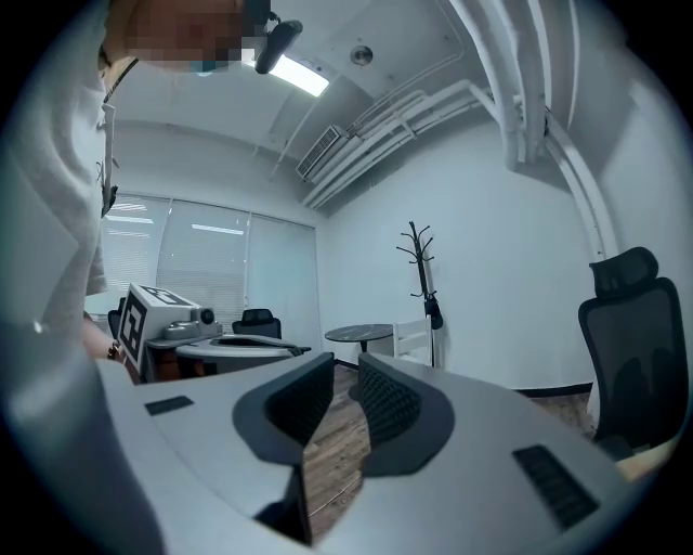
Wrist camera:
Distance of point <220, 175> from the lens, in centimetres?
Around 175.3 centimetres.
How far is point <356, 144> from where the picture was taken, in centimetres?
The depth is 169.1 centimetres.
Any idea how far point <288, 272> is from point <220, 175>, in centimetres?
approx 174.7 centimetres
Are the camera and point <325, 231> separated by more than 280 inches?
No.
